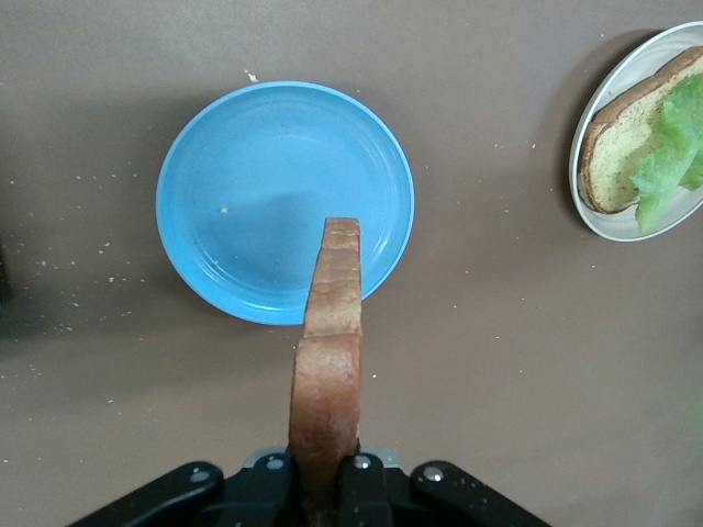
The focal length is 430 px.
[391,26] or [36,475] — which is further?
[36,475]

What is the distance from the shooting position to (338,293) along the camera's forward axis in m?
0.16

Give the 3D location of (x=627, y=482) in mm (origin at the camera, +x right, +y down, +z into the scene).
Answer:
(460, 363, 713)

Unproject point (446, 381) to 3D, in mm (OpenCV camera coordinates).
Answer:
(105, 131, 492)

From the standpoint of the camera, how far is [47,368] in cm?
36.0

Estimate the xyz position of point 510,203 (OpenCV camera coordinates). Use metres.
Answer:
(0.149, -0.062, 0.408)

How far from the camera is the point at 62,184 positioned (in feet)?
0.99

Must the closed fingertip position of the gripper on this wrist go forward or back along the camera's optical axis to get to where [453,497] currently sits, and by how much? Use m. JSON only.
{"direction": "back", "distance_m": 0.065}

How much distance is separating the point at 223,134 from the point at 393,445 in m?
0.40

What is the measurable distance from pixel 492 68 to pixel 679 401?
607 millimetres

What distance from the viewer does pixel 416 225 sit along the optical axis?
39.1 cm

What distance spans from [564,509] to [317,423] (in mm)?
766

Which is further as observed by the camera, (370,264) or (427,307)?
(427,307)

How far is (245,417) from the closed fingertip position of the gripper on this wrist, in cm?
30.8

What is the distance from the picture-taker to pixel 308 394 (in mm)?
120

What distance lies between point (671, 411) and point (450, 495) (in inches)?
29.09

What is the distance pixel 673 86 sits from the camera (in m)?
0.37

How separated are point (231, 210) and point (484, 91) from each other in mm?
230

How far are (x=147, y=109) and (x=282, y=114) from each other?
9.3 centimetres

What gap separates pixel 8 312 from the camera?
330 millimetres

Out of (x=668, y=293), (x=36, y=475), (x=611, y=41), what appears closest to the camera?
(x=611, y=41)

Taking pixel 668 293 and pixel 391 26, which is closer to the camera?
pixel 391 26

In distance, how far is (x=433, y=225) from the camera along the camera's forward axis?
396 mm

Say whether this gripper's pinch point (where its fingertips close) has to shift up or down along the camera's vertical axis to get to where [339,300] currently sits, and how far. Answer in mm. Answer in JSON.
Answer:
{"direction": "up", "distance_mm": 51}

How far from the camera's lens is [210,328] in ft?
1.26

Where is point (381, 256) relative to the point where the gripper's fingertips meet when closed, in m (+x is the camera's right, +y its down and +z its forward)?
(0.033, -0.073, 0.209)

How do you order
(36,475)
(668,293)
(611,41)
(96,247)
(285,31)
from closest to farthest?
1. (285,31)
2. (96,247)
3. (611,41)
4. (36,475)
5. (668,293)
